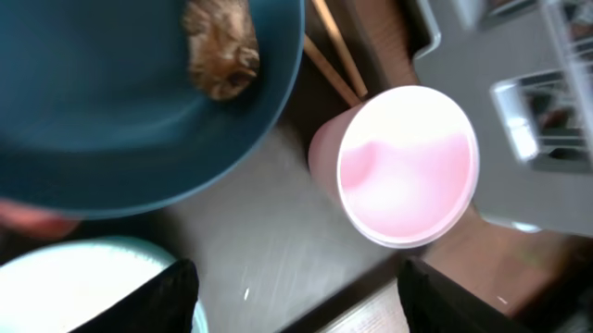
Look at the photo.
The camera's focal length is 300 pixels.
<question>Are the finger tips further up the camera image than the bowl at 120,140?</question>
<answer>no</answer>
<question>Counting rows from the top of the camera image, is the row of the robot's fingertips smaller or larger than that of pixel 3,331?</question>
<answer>smaller</answer>
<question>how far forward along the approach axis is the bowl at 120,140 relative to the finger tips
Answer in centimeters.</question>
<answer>10.2</answer>
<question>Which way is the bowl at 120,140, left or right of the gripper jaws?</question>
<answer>left</answer>
